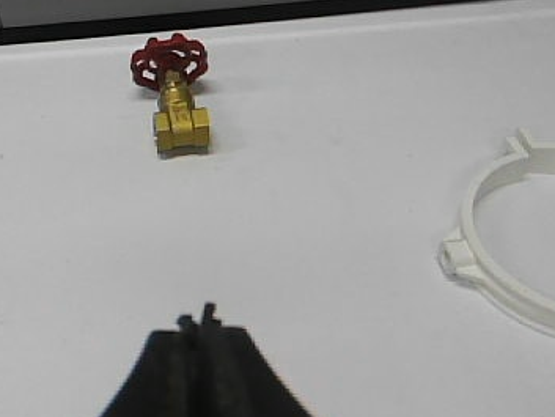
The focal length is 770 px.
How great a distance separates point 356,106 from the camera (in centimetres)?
52.5

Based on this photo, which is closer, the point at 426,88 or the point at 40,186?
the point at 40,186

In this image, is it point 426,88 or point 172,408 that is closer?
point 172,408

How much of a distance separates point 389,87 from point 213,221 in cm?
17.1

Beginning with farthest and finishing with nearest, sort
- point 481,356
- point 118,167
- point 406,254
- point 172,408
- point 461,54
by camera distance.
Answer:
1. point 461,54
2. point 118,167
3. point 406,254
4. point 481,356
5. point 172,408

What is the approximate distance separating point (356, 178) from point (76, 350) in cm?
20.0

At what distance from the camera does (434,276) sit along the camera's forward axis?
435 mm

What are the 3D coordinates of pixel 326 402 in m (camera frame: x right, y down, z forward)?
(0.023, 0.093, 0.379)

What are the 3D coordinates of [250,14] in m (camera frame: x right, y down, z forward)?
(-0.020, -0.147, 0.586)

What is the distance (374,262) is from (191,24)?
25.1 cm

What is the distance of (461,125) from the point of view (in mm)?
519

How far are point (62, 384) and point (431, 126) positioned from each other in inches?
11.31

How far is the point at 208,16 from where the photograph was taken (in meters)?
0.580

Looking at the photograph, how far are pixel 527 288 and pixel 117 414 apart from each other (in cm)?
35.2

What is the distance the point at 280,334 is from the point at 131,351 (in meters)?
0.077

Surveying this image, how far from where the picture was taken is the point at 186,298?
16.24 inches

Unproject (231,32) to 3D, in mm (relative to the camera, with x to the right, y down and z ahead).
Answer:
(-34, -131, 573)

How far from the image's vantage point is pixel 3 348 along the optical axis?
15.05 inches

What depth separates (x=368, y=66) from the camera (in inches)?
21.77

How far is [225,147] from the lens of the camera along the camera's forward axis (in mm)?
492

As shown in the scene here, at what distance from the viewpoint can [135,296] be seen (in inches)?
16.16

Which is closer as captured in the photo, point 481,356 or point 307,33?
point 481,356

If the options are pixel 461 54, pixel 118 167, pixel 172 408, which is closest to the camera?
pixel 172 408
